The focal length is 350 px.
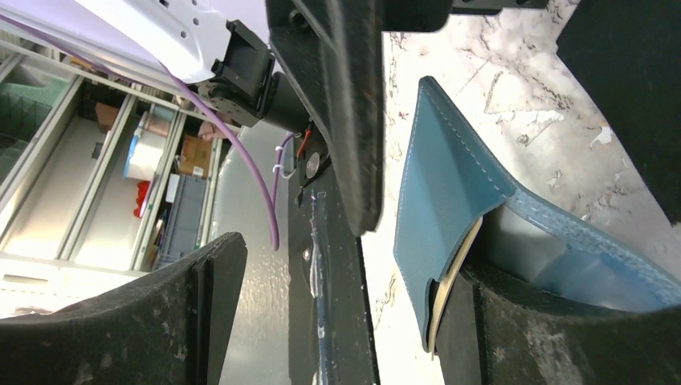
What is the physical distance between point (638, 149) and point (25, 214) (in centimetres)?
276.4

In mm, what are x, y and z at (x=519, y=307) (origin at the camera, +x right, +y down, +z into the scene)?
(34, 22, 66)

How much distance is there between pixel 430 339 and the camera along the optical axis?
0.420 feet

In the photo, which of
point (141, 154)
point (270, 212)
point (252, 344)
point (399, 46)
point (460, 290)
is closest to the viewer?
point (460, 290)

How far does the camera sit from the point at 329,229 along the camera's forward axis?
336 millimetres

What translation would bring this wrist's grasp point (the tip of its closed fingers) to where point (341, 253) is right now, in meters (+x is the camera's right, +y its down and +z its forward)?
(0.005, 0.033, 0.157)

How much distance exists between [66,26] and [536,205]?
74.4cm

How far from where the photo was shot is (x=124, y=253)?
7.092 feet

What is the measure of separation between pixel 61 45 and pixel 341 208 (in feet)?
2.02

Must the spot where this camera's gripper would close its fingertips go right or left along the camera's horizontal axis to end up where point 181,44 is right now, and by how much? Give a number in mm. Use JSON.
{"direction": "left", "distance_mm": 138}

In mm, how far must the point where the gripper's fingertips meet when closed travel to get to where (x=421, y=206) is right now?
44

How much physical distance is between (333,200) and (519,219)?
10.31 inches

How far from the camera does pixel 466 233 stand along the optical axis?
93 millimetres

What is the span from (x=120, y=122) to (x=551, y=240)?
2797mm

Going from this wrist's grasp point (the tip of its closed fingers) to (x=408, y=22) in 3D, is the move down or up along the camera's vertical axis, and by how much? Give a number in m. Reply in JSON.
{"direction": "up", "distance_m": 0.079}

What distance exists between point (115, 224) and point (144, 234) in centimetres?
24.5

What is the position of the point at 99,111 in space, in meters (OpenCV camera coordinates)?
(-1.684, -0.580, 2.394)

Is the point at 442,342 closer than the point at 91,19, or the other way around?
the point at 442,342

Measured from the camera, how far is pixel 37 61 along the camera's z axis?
7.361 ft

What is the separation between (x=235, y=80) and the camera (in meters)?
0.35

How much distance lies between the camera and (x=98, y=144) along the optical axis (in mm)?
2395

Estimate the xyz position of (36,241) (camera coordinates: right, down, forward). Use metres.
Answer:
(-1.787, 0.277, 2.011)

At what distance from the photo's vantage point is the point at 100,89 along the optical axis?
7.922 ft

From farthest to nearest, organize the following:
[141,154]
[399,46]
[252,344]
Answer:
[141,154], [252,344], [399,46]

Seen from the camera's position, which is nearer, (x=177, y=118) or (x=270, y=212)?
(x=270, y=212)

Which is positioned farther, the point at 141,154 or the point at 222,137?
the point at 222,137

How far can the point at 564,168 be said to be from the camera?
158 mm
